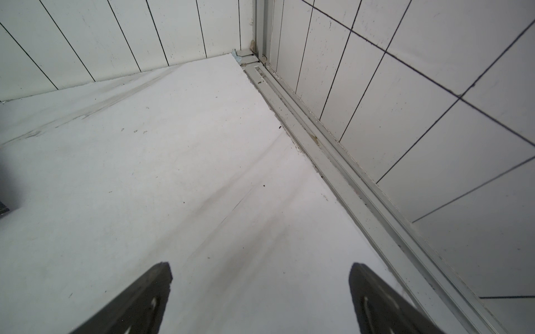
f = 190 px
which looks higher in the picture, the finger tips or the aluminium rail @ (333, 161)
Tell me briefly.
The aluminium rail @ (333, 161) is higher in the picture.
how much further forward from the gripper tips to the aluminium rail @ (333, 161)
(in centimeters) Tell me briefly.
18 cm more.
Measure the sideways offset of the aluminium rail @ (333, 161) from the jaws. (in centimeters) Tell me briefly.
Maybe 10 cm right.
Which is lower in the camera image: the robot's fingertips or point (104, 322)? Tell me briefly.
In the camera image, point (104, 322) appears lower than the robot's fingertips.
